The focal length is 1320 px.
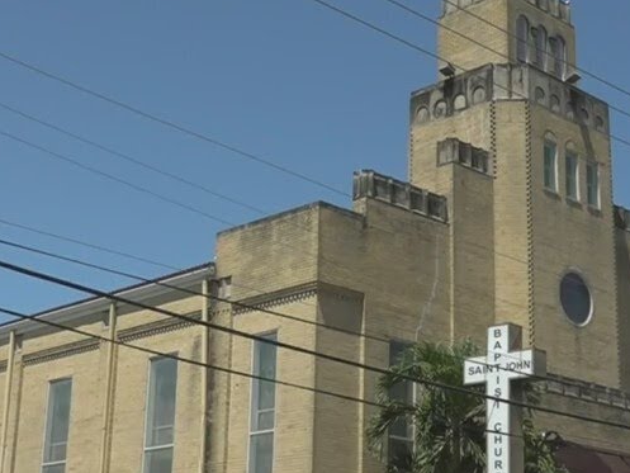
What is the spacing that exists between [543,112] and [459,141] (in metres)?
3.21

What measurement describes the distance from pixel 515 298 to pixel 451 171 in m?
3.99

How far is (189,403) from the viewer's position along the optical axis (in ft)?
117

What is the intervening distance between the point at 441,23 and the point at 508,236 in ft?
27.4

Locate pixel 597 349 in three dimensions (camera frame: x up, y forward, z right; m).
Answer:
(-3.34, 38.99, 8.38)

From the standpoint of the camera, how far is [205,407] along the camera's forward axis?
34.9m

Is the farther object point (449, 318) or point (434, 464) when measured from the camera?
point (449, 318)

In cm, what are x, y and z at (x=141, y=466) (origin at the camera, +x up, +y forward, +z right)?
(-633, 3660, -478)

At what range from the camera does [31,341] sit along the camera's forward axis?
42623 millimetres

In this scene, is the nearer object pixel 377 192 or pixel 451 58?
pixel 377 192

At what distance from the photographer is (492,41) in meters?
40.5

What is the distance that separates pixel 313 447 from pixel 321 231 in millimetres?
5338

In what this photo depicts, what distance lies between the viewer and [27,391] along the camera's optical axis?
139ft

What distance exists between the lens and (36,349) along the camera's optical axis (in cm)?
4221

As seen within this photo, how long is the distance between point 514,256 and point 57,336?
1450cm

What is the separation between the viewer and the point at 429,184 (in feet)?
124

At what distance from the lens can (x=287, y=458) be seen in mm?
32223

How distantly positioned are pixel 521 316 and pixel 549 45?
9757 millimetres

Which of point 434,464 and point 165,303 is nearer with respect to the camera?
point 434,464

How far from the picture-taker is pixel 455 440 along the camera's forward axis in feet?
99.2

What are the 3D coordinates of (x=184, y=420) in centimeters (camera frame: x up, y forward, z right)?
(-493, 3553, -349)
